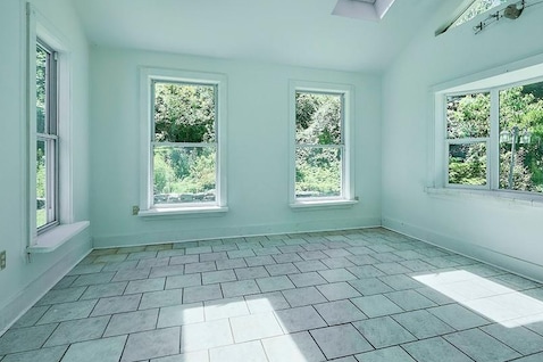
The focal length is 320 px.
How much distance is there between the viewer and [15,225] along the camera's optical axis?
232 centimetres

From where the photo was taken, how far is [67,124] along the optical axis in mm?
3291

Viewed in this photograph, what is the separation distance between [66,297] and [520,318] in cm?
333

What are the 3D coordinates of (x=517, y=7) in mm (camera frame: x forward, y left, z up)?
(2863, -2263, 1590)

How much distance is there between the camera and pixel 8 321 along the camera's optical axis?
7.12ft

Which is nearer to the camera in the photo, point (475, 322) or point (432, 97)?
point (475, 322)

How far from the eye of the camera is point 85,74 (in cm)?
380

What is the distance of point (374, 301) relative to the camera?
2.42 m

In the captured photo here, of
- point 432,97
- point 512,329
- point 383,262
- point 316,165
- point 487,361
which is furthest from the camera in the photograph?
point 316,165

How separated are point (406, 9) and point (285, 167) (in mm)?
2452

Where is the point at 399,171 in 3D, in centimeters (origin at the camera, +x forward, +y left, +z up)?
(464, -189, 14)

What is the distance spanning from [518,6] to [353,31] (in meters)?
1.71

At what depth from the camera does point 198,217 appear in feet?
14.2

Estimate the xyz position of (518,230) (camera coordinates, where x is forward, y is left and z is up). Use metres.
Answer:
(2.92, -2.35, -0.47)

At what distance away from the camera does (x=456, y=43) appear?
3.57 meters

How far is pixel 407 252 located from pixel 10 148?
375 cm

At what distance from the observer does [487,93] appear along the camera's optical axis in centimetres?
356

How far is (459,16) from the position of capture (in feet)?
11.8

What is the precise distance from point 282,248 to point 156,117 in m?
2.31

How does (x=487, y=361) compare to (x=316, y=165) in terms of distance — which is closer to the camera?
(x=487, y=361)

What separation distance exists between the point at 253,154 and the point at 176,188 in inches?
44.0

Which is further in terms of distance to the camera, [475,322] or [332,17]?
[332,17]

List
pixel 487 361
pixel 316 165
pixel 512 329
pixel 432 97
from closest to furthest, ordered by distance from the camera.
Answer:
1. pixel 487 361
2. pixel 512 329
3. pixel 432 97
4. pixel 316 165
